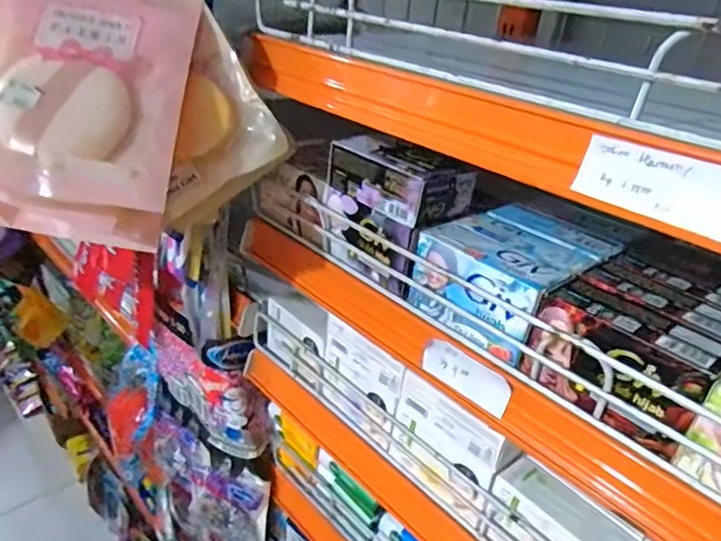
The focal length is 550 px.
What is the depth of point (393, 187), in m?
0.378
